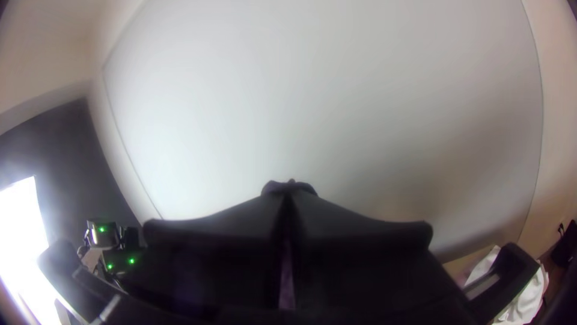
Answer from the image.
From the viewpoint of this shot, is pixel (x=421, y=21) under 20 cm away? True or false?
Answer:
False
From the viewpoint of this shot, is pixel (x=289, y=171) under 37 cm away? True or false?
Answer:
False
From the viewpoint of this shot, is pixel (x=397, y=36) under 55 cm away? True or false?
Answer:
True
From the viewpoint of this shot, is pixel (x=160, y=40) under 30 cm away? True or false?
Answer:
False
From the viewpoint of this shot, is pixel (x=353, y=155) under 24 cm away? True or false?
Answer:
False
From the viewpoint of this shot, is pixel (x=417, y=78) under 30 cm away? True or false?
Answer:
False
